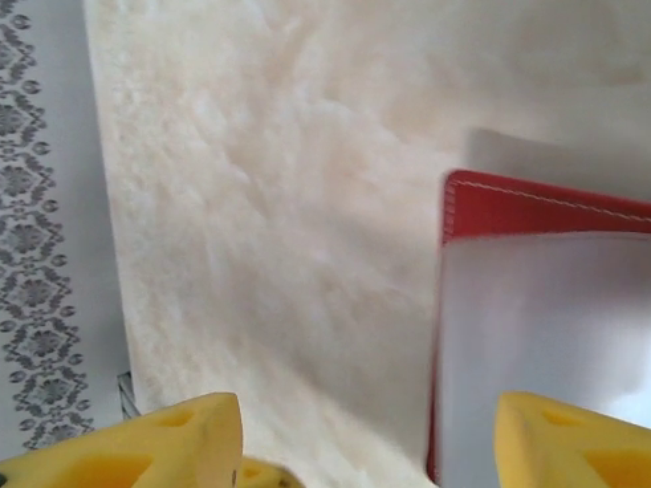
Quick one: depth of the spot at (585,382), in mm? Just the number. 126
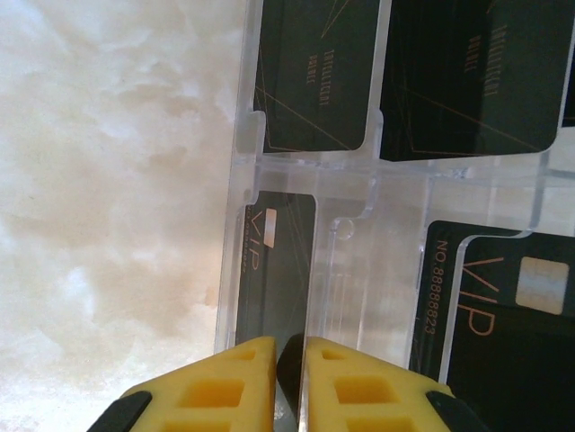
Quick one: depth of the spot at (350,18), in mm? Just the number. 88
